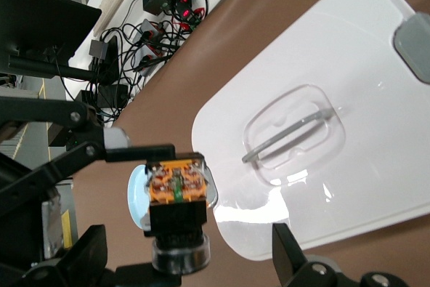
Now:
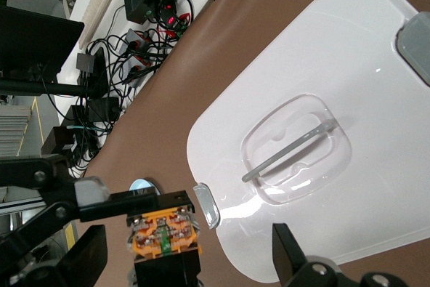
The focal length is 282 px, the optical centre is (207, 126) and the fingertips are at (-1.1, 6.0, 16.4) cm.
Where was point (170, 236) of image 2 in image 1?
[183, 186]
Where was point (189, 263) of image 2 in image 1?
[197, 212]
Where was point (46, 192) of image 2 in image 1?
[78, 132]
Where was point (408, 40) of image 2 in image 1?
[404, 38]
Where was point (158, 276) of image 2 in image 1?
[169, 220]
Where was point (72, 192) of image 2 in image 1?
[101, 136]
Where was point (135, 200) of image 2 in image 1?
[155, 149]
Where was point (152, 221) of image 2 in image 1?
[168, 170]
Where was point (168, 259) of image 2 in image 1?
[179, 206]
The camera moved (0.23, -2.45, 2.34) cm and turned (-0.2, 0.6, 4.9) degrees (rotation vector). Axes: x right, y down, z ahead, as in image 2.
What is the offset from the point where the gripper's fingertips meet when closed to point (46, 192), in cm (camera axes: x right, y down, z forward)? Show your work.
Match in image 1: (78, 132)
Lens distortion: small
With the camera's turn undone = (78, 132) rotated by (0.2, -0.6, -4.9) degrees = (75, 142)
Parallax in y = 142 − 192 = -50 px
Pixels from centre = 142 − 126 = 16 px
Depth = (focal length × move down − pixels from centre × move ahead) ÷ parallax = (282 × (-2.45) − 16 × 2.34) ÷ (-50) = (-690.9 − 37.44) ÷ (-50) = -728.34 ÷ (-50) = 14.6 cm
Right of the camera ≈ -8.5 cm
Down from the camera ≈ 3.4 cm
Offset = (right, down, depth) − fingertips = (-8.5, 3.4, 14.6) − (-1.1, 6.0, 16.4) = (-7.4, -2.6, -1.8) cm
Is that point where the fingertips would close? no
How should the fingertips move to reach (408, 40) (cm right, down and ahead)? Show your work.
Match in image 1: (404, 38)
Lens distortion: small
With the camera's turn undone = (404, 38) rotated by (0.2, -0.6, -4.9) degrees = (392, 21)
Parallax in y = 21 − 40 = -19 px
Pixels from centre = 21 − 126 = -105 px
Depth = (focal length × move down − pixels from centre × move ahead) ÷ parallax = (282 × (-2.45) − (-105) × 2.34) ÷ (-19) = (-690.9 − (-245.7)) ÷ (-19) = -445.2 ÷ (-19) = 23.4 cm
Right of the camera ≈ 16.9 cm
Down from the camera ≈ -7.3 cm
Offset = (right, down, depth) − fingertips = (16.9, -7.3, 23.4) − (-1.1, 6.0, 16.4) = (18.0, -13.3, 7.0) cm
Is that point where the fingertips would close? no
